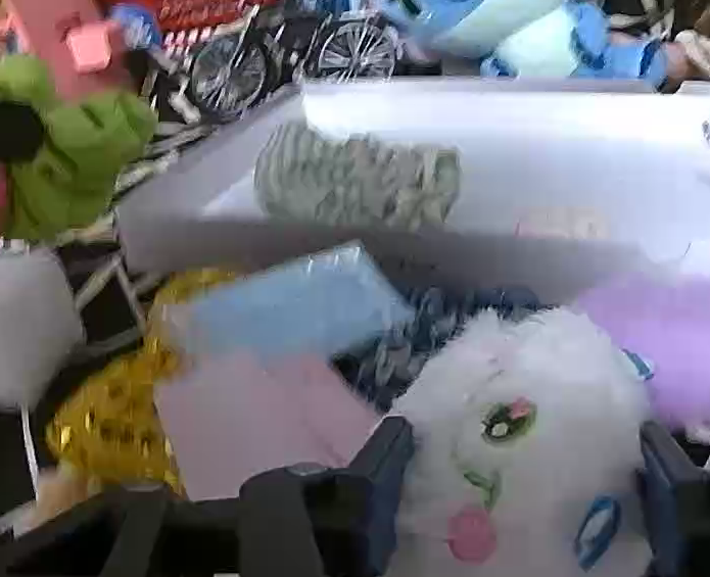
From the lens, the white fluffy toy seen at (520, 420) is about 12.8 cm away.
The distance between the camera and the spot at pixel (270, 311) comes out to 24.9 cm.
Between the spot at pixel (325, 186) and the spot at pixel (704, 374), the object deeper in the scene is the spot at pixel (325, 186).
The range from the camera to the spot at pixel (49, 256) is 31.0 cm.
